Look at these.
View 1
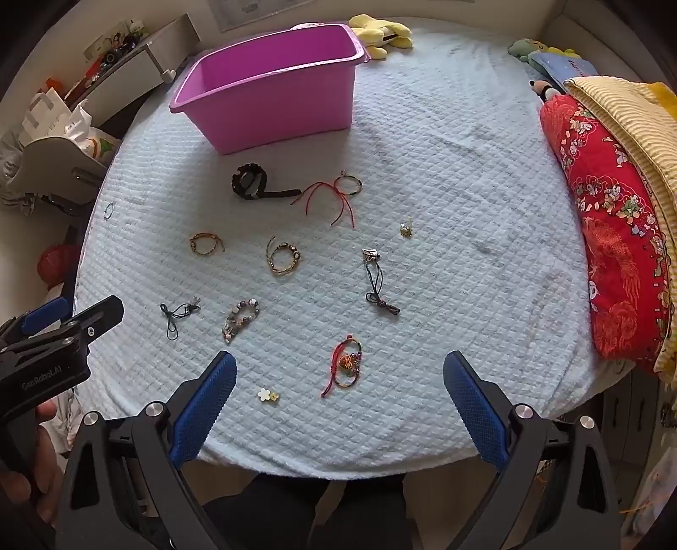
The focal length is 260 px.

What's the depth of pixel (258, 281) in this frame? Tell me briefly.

Pixel (258, 281) is at a depth of 407 mm.

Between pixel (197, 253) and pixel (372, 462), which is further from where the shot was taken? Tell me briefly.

Checking pixel (372, 462) against pixel (197, 253), the farther from the camera turns out to be pixel (197, 253).

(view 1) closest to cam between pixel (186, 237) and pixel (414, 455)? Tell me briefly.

Between pixel (186, 237) and pixel (414, 455), the one that comes first in depth is pixel (414, 455).

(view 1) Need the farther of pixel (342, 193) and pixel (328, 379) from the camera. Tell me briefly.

Comparing how far pixel (342, 193) and pixel (328, 379) are from the camera, the farther is pixel (342, 193).

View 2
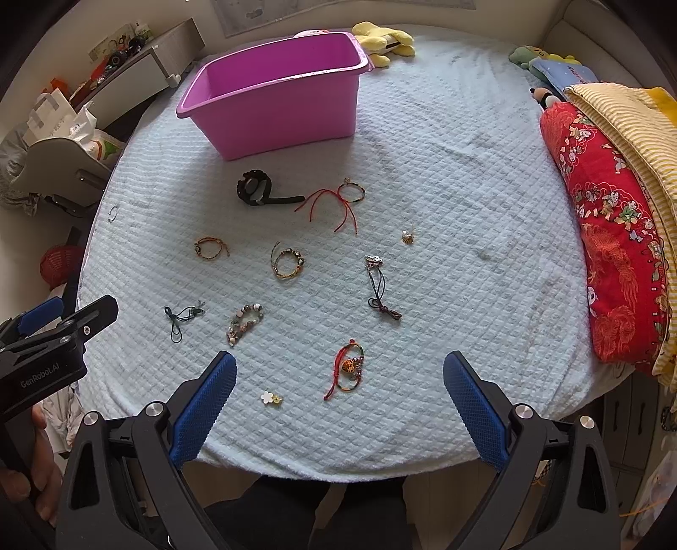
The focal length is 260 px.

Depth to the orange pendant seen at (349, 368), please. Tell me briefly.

The orange pendant seen at (349, 368) is at a depth of 364 mm.

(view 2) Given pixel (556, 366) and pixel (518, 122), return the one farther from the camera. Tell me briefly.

Given pixel (556, 366) and pixel (518, 122), the farther one from the lens is pixel (518, 122).

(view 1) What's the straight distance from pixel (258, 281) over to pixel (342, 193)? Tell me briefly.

The distance from pixel (258, 281) to pixel (342, 193) is 206 mm.

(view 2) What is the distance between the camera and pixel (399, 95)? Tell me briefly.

Pixel (399, 95) is at a depth of 525 mm.

